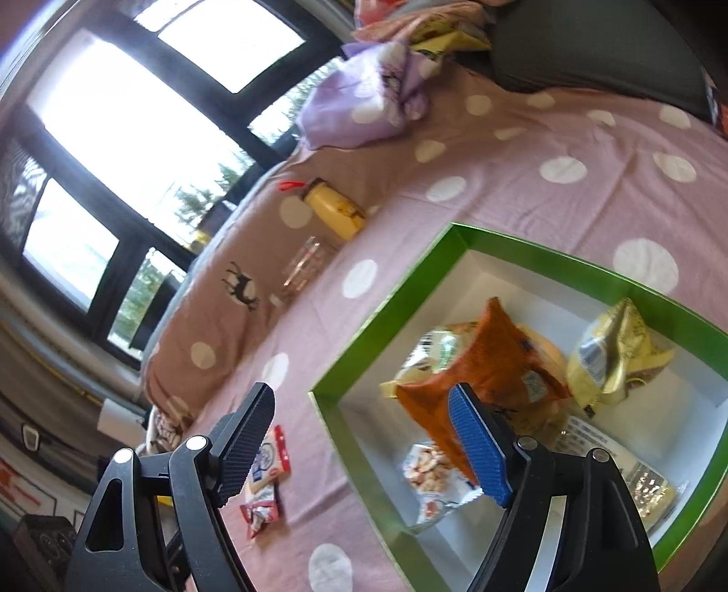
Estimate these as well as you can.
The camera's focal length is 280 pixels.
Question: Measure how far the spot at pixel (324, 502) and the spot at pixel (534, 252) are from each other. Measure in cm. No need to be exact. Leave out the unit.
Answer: 30

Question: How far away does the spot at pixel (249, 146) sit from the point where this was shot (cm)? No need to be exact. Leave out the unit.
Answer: 98

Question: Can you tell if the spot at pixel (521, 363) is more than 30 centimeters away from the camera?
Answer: no

